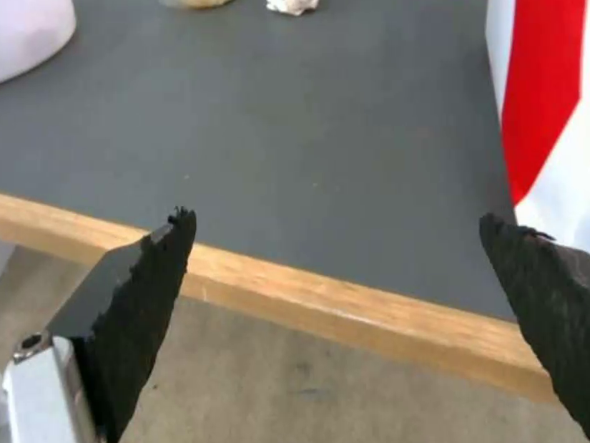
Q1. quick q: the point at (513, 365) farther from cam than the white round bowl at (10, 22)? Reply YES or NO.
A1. NO

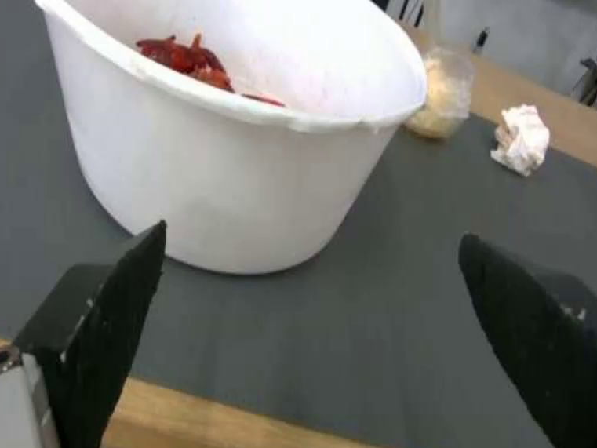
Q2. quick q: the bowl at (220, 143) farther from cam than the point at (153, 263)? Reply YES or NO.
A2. YES

